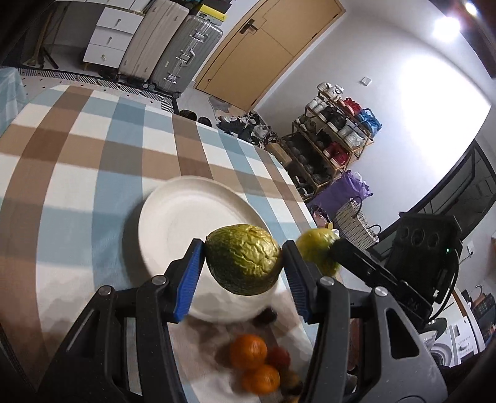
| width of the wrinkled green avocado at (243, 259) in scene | 4 centimeters |
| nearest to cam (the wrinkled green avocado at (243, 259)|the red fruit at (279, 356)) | the wrinkled green avocado |
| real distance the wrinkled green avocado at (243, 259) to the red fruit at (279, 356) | 20 centimeters |
